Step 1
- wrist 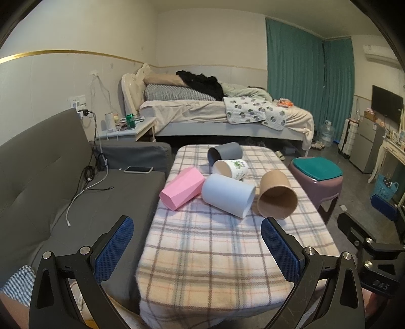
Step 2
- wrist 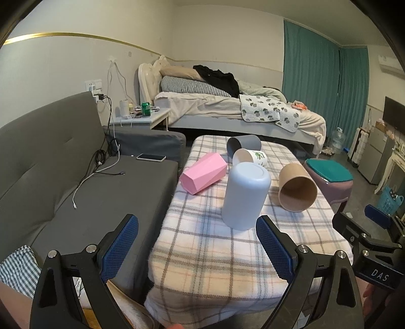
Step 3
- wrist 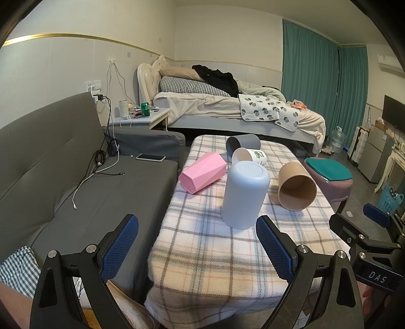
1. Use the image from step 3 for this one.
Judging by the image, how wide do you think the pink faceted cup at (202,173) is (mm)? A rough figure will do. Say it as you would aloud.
fifty-eight millimetres
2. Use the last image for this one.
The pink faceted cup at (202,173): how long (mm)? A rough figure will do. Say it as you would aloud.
one hundred nine millimetres
